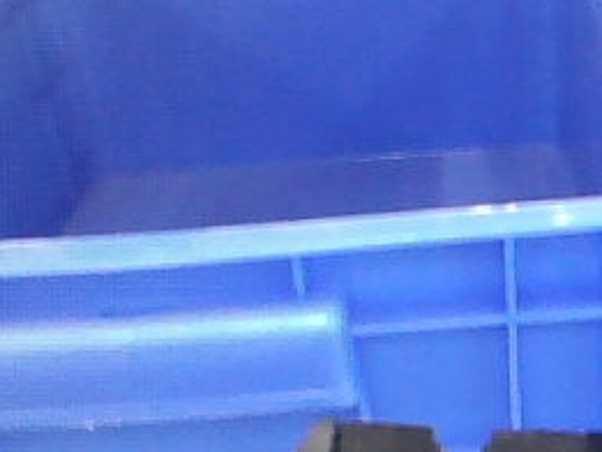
Between point (372, 58) and point (473, 330), how far is it, in cm?
Around 41.1 cm
Which one is farther, camera-wise: point (434, 8) or point (296, 349)?
Point (434, 8)
Does the camera see point (434, 199) from a shorter distance than point (473, 330)? Yes or no?
No
